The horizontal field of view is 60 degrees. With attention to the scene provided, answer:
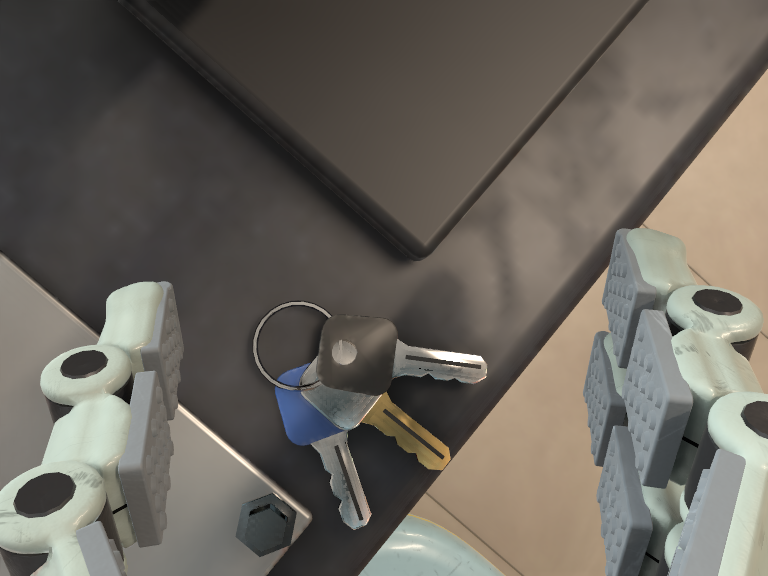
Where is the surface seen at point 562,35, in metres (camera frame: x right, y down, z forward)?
(0.053, -0.075, 0.198)

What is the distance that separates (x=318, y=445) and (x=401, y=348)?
37 mm

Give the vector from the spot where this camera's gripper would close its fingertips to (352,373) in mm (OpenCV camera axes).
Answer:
(-10, 16, 47)

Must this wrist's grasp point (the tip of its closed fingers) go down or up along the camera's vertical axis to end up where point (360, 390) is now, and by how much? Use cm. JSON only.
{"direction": "down", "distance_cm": 2.1}

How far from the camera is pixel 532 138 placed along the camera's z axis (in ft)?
0.693

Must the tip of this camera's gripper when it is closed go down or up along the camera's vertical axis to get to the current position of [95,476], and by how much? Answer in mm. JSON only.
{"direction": "down", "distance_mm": 19}

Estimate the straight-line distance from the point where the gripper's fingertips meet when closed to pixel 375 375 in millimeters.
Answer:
51

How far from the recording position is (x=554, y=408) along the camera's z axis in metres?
1.126

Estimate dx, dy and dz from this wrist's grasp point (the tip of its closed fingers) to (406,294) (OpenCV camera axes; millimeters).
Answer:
(6, -7, 57)

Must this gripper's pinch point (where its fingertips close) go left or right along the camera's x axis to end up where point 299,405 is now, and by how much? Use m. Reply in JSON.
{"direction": "left", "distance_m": 0.026}

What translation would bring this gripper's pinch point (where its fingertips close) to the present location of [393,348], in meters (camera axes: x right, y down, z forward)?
(0.002, 0.009, 0.049)

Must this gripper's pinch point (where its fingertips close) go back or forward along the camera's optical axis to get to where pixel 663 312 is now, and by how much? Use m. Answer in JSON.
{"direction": "back", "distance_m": 0.035}

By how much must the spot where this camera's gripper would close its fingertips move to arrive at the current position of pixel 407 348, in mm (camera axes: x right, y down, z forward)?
(6, 9, 49)

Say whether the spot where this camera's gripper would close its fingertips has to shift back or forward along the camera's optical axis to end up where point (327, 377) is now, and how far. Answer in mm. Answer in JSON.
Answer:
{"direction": "forward", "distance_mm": 46}

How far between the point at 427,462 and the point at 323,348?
0.046 m

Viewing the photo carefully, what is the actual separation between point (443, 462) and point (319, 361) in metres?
0.048

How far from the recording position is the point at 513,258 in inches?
8.19

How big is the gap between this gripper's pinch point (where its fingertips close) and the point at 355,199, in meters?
0.055

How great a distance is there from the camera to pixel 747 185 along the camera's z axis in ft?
3.939

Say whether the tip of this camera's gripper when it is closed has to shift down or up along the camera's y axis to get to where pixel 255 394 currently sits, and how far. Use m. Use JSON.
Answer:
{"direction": "down", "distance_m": 0.023}
